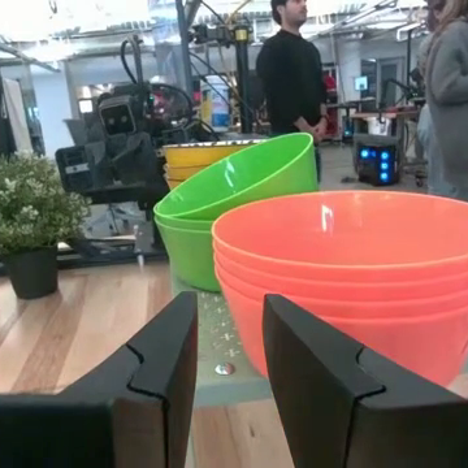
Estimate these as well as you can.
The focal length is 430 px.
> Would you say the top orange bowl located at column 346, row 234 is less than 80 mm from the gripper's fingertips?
no
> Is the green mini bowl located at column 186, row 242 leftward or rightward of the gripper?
left
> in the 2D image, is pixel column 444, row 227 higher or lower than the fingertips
higher
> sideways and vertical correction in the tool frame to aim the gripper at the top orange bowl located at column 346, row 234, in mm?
right 76 mm / down 25 mm
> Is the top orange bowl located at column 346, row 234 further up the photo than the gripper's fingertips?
yes
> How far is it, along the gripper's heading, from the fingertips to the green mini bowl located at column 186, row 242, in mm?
159 mm
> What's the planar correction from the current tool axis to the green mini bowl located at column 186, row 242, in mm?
left 12 mm / down 42 mm
